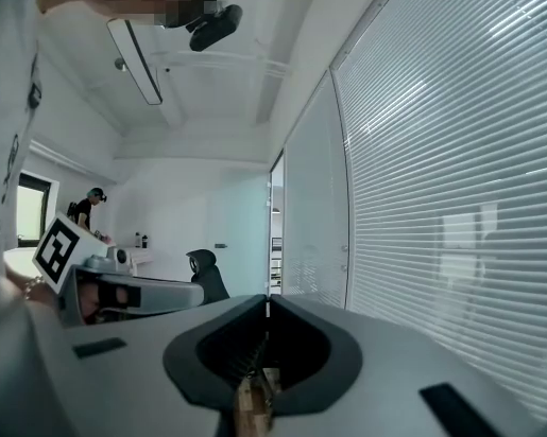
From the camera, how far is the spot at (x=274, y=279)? 9.3 feet, roughly.
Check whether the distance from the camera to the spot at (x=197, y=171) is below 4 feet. no
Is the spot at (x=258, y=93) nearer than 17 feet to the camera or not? yes
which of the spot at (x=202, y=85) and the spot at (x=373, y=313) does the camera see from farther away That would be the spot at (x=202, y=85).
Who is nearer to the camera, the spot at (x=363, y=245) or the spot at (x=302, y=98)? I'd say the spot at (x=363, y=245).
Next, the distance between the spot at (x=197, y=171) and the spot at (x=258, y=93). I get 5.5 feet.
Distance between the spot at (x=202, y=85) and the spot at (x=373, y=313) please Somewhere around 11.0 feet.
